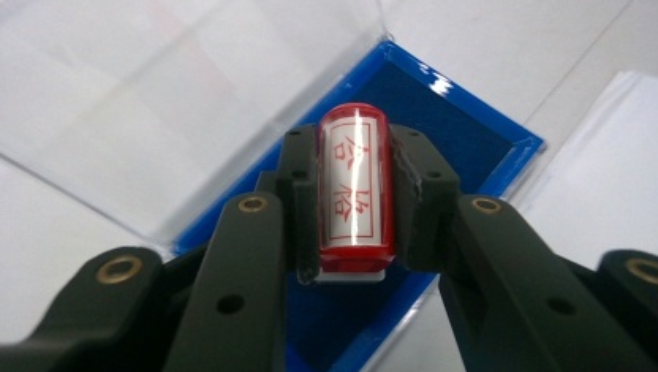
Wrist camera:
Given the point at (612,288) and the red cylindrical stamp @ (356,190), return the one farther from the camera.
The red cylindrical stamp @ (356,190).
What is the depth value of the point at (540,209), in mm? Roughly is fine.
144 mm.
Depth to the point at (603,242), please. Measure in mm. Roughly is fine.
138 mm.
